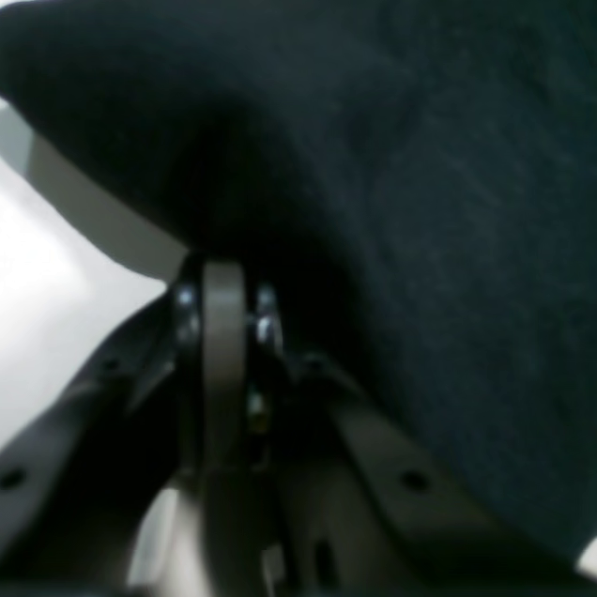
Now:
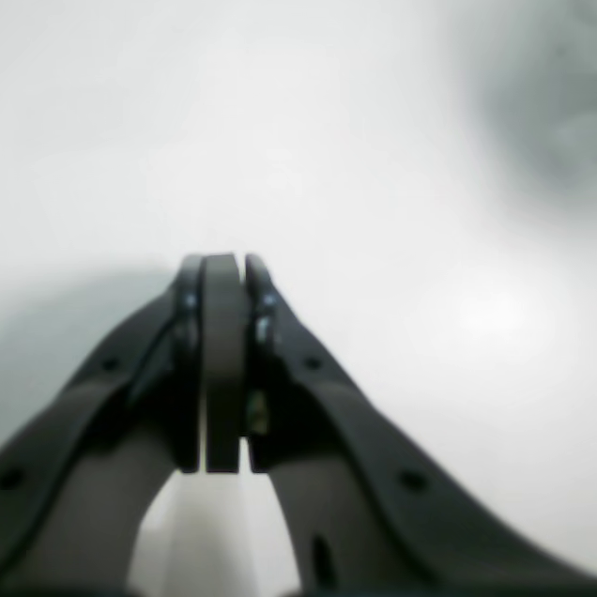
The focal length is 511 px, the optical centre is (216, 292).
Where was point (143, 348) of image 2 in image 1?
on the gripper
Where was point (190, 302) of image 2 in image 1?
on the gripper
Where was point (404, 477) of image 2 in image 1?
on the gripper
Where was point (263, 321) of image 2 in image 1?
on the gripper
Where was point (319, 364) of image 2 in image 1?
on the gripper
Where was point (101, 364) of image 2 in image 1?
on the gripper
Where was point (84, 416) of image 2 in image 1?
on the gripper
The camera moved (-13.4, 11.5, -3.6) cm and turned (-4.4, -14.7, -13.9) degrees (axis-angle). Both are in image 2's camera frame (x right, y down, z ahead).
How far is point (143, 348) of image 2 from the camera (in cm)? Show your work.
Same point in image 1: it moves with the camera, so can't triangulate
Depth by eye ≈ 9.0 cm
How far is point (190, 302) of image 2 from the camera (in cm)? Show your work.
Same point in image 1: it moves with the camera, so can't triangulate
Depth by eye ≈ 9.9 cm
